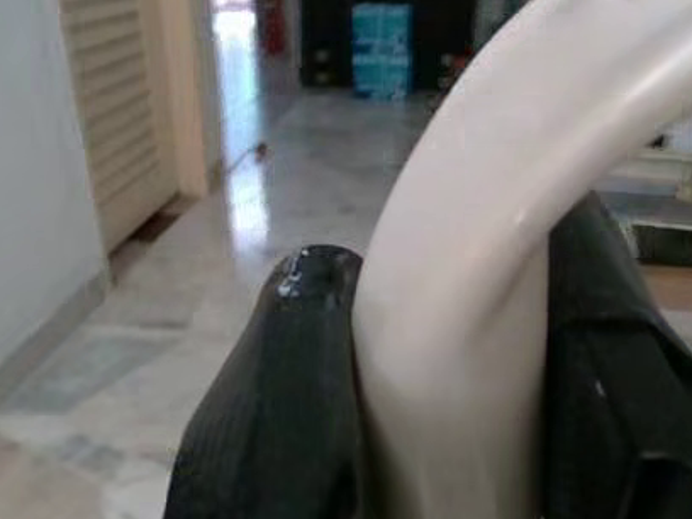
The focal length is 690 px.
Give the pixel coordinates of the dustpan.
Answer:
(526,184)

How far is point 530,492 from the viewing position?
73mm

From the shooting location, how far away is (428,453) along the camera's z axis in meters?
0.068

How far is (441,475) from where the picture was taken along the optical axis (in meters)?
0.068

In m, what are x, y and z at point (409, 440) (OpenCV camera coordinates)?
(0.006, 0.018, 0.068)

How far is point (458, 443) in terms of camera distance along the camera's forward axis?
0.066 meters

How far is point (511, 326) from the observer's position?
0.063m

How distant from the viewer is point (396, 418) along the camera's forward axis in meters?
0.068

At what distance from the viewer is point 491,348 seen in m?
0.063

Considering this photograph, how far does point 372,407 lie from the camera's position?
0.070m
